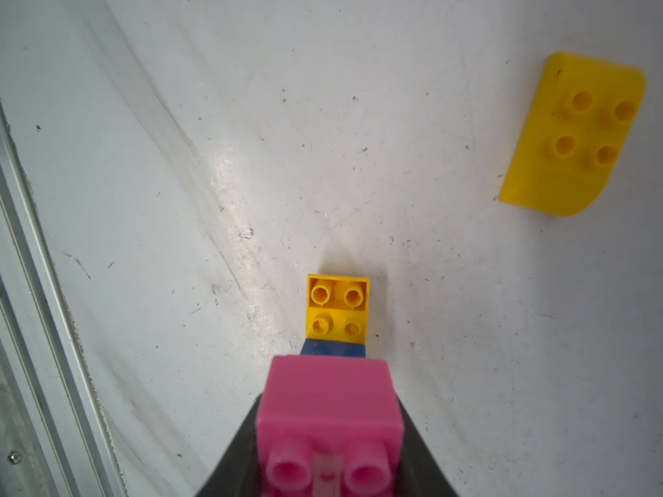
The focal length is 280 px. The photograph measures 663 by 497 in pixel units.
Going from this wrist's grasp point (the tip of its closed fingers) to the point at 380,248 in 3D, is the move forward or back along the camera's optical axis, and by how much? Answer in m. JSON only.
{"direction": "forward", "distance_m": 0.058}

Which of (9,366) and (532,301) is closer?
(532,301)

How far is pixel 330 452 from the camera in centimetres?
6.4

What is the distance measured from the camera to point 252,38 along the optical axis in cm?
14.1

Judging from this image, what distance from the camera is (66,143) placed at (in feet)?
0.53

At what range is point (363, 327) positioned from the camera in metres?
0.14

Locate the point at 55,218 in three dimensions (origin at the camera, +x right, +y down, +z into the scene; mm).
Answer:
(-172, -18, 169)

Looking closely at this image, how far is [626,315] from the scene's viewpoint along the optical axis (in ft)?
0.48

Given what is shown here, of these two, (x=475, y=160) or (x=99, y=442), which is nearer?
(x=475, y=160)

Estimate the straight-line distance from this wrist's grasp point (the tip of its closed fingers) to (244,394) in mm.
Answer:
104

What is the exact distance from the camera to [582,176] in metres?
0.12

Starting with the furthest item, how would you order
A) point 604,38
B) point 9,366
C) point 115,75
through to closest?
point 9,366
point 115,75
point 604,38

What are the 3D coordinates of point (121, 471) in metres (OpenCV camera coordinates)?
(-0.151, 0.150, 0.197)

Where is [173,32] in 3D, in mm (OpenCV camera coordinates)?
(-83, -106, 144)

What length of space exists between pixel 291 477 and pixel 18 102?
0.777 ft

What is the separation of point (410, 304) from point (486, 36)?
4.99 inches

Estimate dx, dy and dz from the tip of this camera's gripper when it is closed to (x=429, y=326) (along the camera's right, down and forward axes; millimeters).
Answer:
(57, -10, 63)

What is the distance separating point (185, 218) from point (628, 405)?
0.26 meters

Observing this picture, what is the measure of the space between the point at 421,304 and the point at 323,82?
0.12 m

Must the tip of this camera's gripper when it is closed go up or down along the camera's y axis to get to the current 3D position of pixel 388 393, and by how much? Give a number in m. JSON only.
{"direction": "up", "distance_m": 0.017}

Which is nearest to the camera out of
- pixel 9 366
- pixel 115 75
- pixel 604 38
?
pixel 604 38

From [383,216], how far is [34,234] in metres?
0.22

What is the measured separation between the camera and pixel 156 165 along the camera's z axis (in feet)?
0.52

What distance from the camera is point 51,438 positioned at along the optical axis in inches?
7.83

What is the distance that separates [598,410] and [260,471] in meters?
0.19

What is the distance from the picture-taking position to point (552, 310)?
0.15 meters
